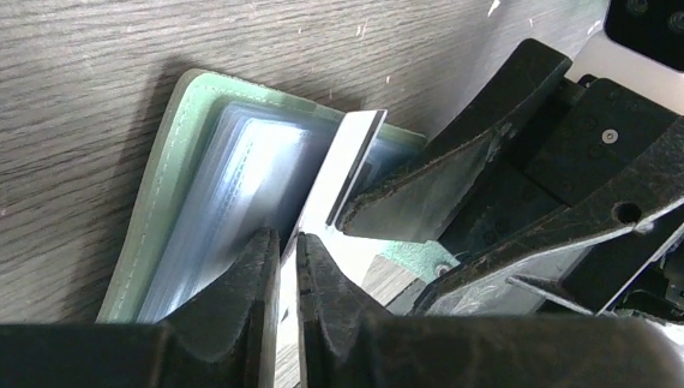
Question: Guess how far the spot at [448, 177] is from the lens.
[a] 45.6 centimeters [b] 21.5 centimeters [c] 10.2 centimeters
Answer: b

Question: Guess how far the spot at [563, 69] is from the lens.
[a] 10.3 centimeters [b] 15.1 centimeters [c] 22.1 centimeters
Answer: c

Question: Guess how far the spot at [199, 25] is from the lens.
[a] 10.9 centimeters [b] 16.8 centimeters
Answer: a

Question: Guess how far the spot at [551, 117] is from the lens.
[a] 109.6 centimeters [b] 10.8 centimeters [c] 23.3 centimeters [d] 50.5 centimeters
Answer: c

Question: Guess how far the spot at [89, 113] is from the lens.
[a] 4.9 centimeters [b] 2.5 centimeters [c] 9.8 centimeters
Answer: c

Question: Guess how far the spot at [628, 100] is from the lens.
[a] 11.7 centimeters [b] 70.7 centimeters [c] 21.3 centimeters [d] 38.8 centimeters
Answer: c

Question: Calculate the distance from the spot at [628, 100] to the spot at [541, 238].
[a] 7.6 centimeters [b] 4.8 centimeters [c] 19.3 centimeters [d] 12.1 centimeters
Answer: a

